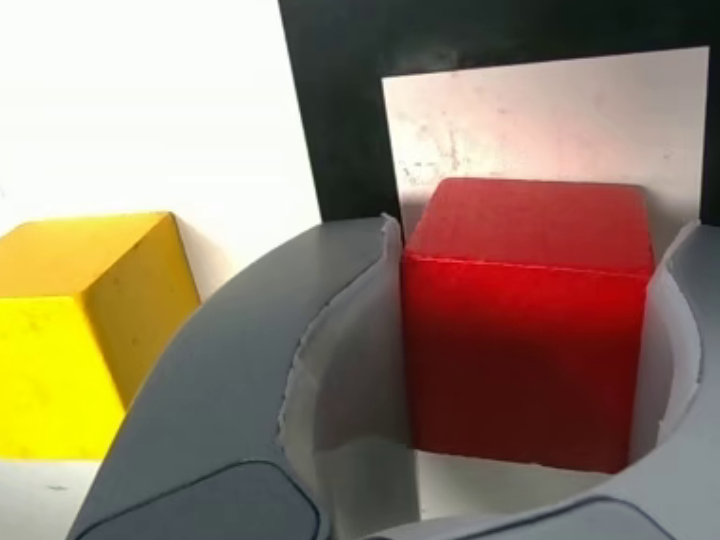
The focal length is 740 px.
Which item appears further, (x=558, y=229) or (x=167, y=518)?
(x=558, y=229)

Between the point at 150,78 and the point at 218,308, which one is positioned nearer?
the point at 218,308

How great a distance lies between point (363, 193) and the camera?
0.525 ft

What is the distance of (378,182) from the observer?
0.519 feet

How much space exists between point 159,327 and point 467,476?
8.4 cm

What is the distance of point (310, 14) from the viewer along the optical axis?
0.145 meters

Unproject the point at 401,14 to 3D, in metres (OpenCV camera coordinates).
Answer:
(0.008, -0.049, 0.141)

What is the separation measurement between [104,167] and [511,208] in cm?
9.4

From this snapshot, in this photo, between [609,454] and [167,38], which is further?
[167,38]

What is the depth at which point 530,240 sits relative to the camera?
0.120 meters

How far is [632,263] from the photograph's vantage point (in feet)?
0.360

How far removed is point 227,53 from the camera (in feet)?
0.500

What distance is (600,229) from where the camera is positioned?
12.2cm

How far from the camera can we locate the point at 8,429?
15.9 centimetres

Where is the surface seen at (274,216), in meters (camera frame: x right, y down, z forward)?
(-0.019, -0.012, 0.167)

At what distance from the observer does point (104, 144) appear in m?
0.168

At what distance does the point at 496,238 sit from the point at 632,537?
67mm

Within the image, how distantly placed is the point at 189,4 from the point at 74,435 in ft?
0.298

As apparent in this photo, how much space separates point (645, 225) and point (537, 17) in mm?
44

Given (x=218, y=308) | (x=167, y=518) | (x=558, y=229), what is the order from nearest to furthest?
(x=167, y=518) < (x=218, y=308) < (x=558, y=229)

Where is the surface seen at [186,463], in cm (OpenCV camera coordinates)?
(-1.8, 2.0, 7.8)

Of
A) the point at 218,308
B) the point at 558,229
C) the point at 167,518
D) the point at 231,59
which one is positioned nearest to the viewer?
the point at 167,518

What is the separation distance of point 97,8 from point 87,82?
1.6 centimetres
